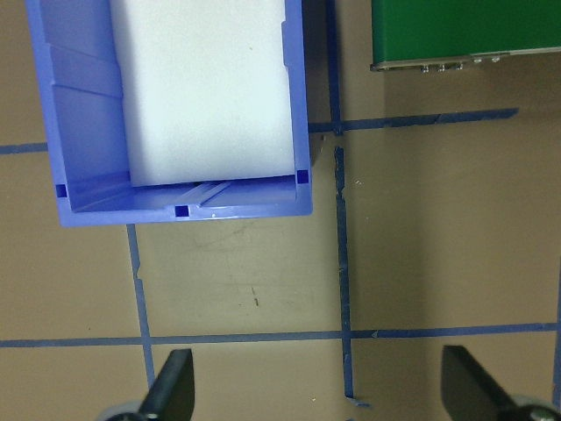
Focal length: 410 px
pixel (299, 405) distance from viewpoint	495 mm.
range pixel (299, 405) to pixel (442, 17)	443 mm.
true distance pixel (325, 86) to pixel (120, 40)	208 mm.
